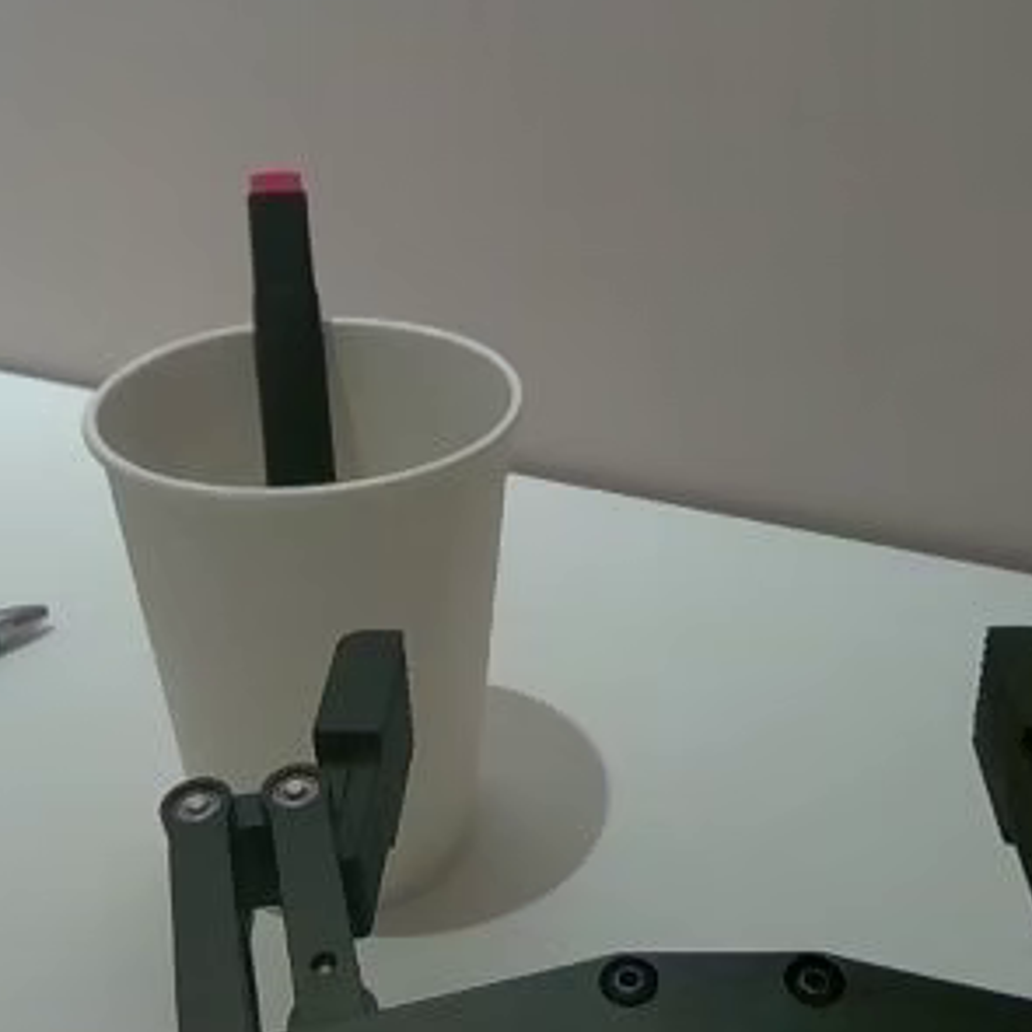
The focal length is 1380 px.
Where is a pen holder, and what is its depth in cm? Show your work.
Pixel: (323, 554)
Edges: (135, 582), (490, 622)
Span in pixels = sqrt((490 - 135)^2 + (622 - 582)^2) = 357 px
Actual span: about 7.0 cm
Depth = focal length * actual span / span in pixels = 1380 * 7.0 / 357 = 27.1 cm
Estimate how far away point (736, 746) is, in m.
0.359
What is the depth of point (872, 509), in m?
0.463
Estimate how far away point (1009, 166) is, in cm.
40.2
